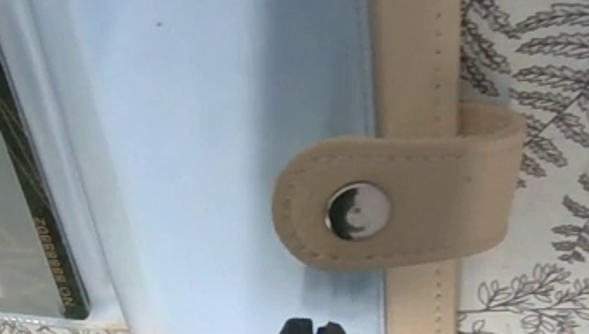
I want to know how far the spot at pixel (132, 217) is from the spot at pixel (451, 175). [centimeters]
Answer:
about 6.8 cm
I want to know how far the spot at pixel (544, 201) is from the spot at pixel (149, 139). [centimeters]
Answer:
about 7.5 cm
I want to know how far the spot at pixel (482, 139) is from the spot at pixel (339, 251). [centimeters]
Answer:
about 3.1 cm
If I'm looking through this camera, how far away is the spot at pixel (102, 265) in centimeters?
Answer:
about 16.6 cm
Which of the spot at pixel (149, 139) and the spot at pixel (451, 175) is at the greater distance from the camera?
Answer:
the spot at pixel (149, 139)
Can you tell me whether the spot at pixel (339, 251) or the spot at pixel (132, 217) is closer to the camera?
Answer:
the spot at pixel (339, 251)
